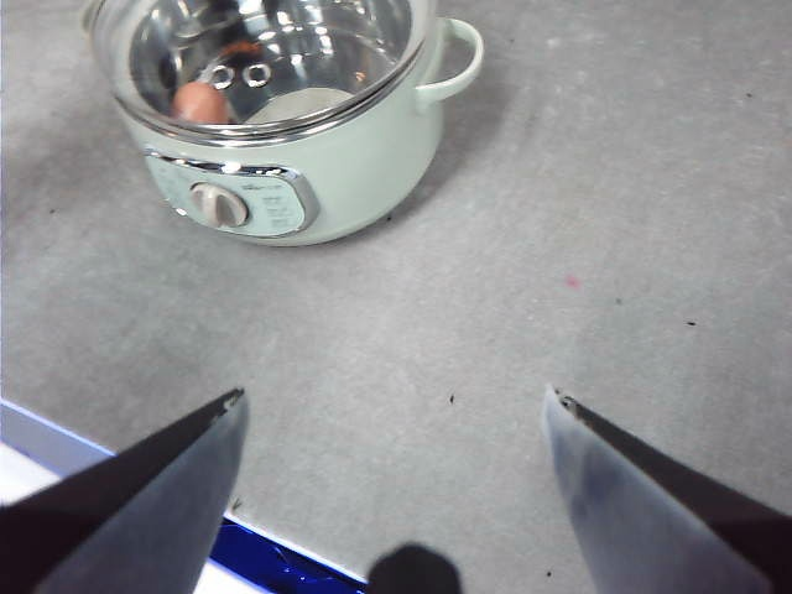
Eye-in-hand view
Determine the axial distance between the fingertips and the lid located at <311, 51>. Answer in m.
Around 0.412 m
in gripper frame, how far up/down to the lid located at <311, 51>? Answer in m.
Up by 0.094 m
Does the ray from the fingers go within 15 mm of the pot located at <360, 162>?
Nope
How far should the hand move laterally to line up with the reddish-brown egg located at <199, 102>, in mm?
Left by 154 mm
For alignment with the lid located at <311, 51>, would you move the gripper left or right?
Left
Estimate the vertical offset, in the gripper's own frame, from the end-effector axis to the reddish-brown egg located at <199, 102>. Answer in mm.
Up by 55 mm
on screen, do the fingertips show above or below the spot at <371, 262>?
Below
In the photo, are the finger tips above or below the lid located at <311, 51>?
Below
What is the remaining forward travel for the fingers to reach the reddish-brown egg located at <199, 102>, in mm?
Around 332 mm
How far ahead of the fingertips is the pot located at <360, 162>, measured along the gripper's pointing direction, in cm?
Around 26.9 cm
